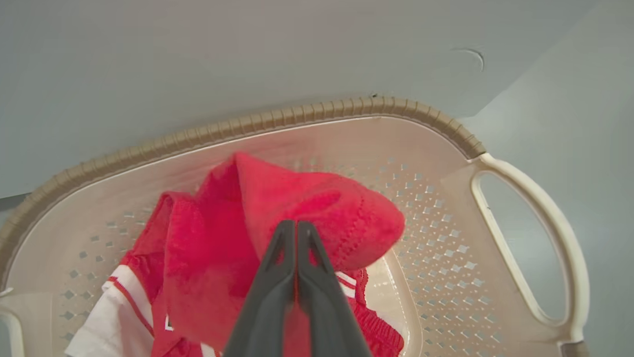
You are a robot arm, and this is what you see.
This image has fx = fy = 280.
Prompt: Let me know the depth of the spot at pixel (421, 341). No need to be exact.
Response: 20 cm

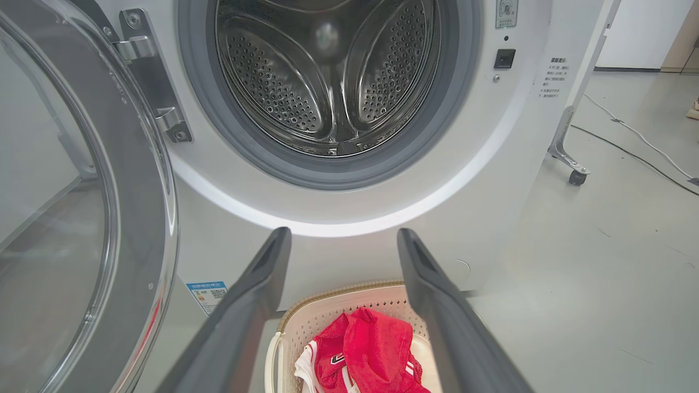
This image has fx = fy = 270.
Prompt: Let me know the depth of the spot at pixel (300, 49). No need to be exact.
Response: 59 cm

